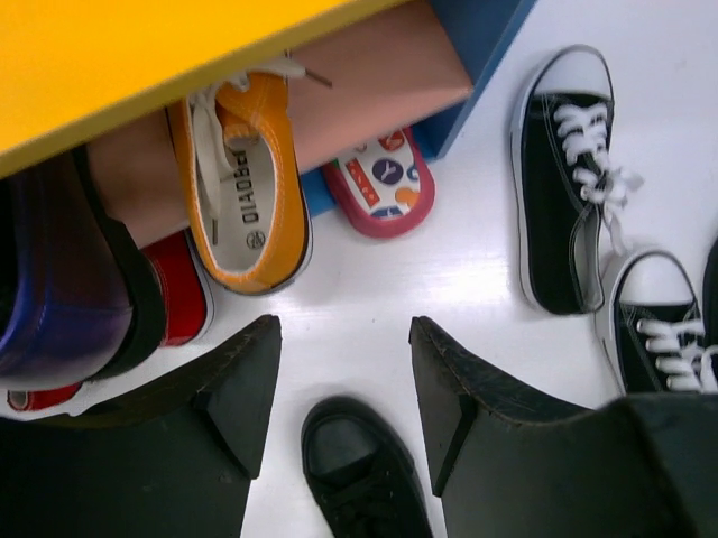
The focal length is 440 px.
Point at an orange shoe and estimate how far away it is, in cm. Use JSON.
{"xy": [250, 224], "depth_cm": 25.6}
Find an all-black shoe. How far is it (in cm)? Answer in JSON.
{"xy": [362, 481], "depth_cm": 35.1}
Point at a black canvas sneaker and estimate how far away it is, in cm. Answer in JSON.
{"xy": [572, 189], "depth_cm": 36.2}
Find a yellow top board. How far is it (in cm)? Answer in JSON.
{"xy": [88, 64], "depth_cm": 14.5}
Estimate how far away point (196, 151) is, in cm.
22.1
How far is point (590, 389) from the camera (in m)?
0.410
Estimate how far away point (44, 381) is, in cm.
20.2
